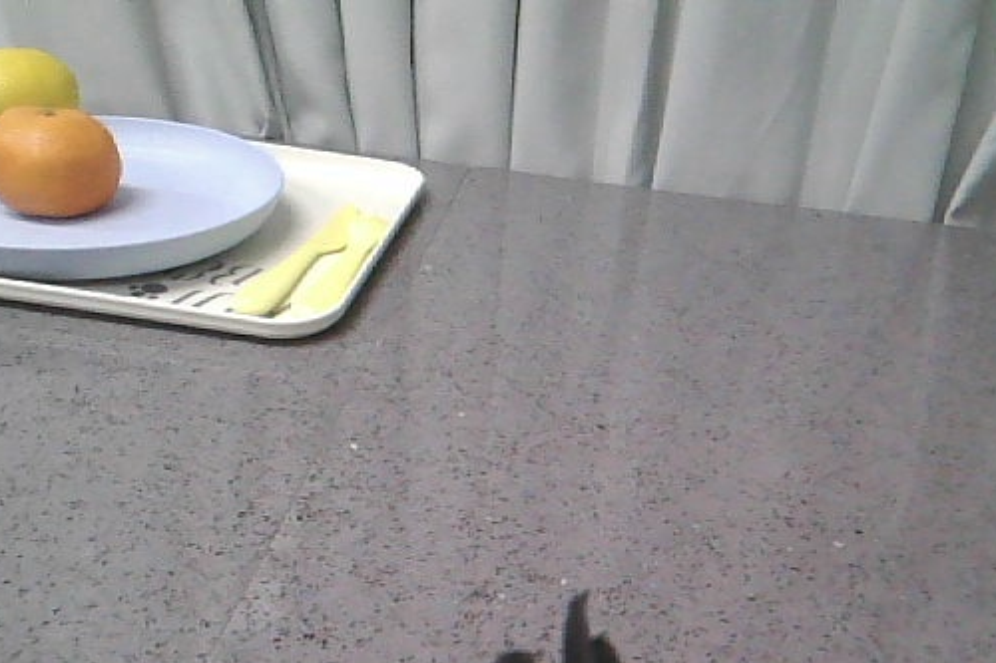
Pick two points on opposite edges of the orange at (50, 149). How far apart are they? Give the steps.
Physical span ~ 6.1 cm
Endpoints: (47, 215), (53, 108)
Span in pixels = sqrt((53 - 47)**2 + (215 - 108)**2) = 107 px
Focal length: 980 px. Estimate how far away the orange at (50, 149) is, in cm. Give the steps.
Distance = focal length * physical span / span in pixels = 980 * 6.1 / 107 = 55.9 cm
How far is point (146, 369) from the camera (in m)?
0.469
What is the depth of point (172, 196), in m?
0.652
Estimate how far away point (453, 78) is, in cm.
73.9
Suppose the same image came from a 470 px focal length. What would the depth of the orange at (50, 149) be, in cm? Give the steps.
Distance = focal length * physical span / span in pixels = 470 * 6.1 / 107 = 26.8 cm
